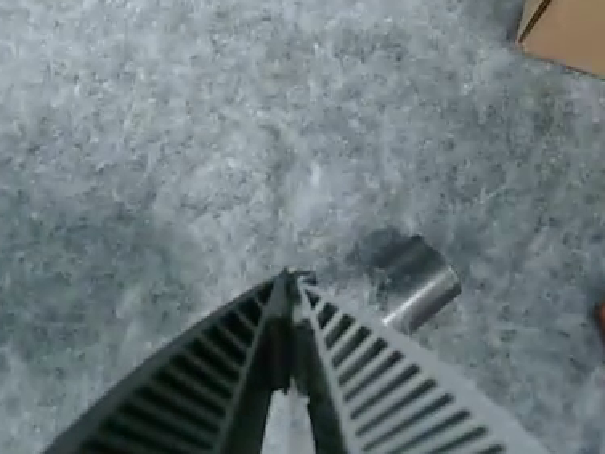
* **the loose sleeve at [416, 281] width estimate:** 17mm.
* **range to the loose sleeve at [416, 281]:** 160mm.
